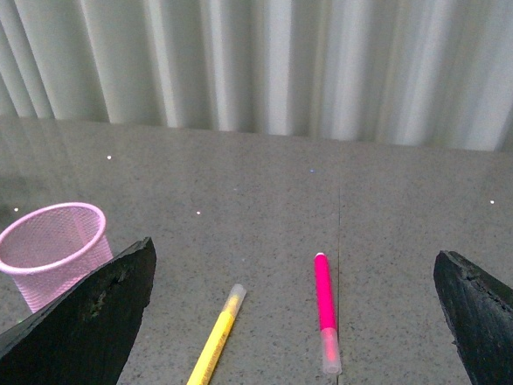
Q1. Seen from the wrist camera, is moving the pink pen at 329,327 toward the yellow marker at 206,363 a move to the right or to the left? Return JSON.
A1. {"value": "left"}

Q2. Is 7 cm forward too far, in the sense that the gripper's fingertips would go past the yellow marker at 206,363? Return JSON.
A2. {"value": false}

